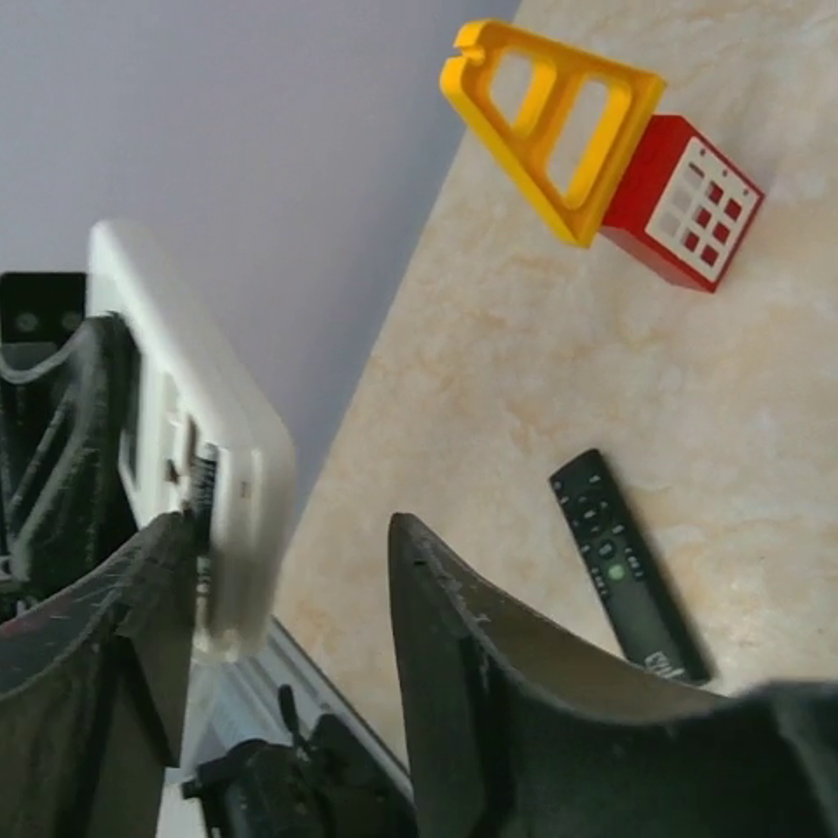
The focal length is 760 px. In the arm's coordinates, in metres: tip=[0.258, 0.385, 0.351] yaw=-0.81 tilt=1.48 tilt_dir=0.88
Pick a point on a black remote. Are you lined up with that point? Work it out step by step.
Black remote: pixel (655, 638)
Spot straight below the gripper: (289, 528)
Offset right in the picture ≈ -0.095 m (measured parallel to the ground, though from here the point appears right of the landing spot)
Offset up in the picture ≈ 0.055 m (measured parallel to the ground, though from here the point appears below the landing spot)
Picture right, in the arm's axes = (cos(yaw), sin(yaw)) = (cos(-0.81), sin(-0.81)) = (0.689, -0.724)
Picture up, in the arm's axes = (-sin(yaw), cos(yaw)) = (0.724, 0.689)
Move = offset right * picture right + offset up * picture up = -0.095 * (0.689, -0.724) + 0.055 * (0.724, 0.689) = (-0.026, 0.107) m
Target = tip + move = (0.258, 0.385) + (-0.026, 0.107) = (0.232, 0.492) m
Distance to move = sqrt((-0.026)^2 + 0.107^2) = 0.110 m
Lined up (within 0.02 m)? 0.110 >= 0.02, so no
